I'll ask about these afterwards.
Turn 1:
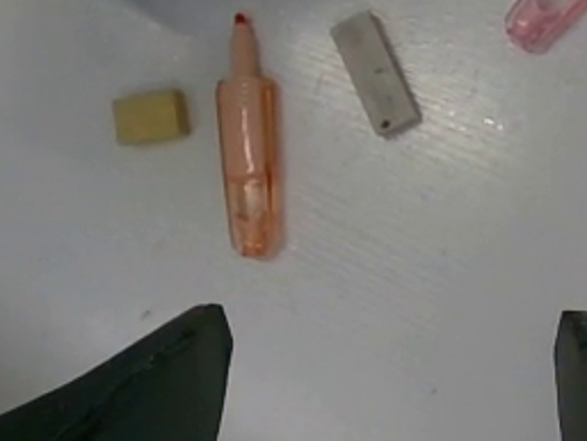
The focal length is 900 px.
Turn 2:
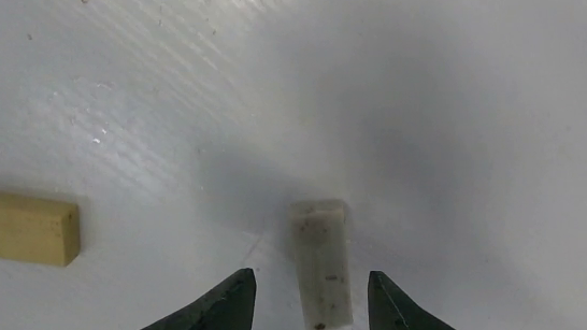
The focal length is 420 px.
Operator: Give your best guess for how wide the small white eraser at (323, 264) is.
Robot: 0.8 inches.
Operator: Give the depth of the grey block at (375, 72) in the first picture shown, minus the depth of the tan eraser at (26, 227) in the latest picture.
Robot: 10.0 inches.
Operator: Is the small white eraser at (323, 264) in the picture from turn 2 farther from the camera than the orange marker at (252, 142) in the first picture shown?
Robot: No.
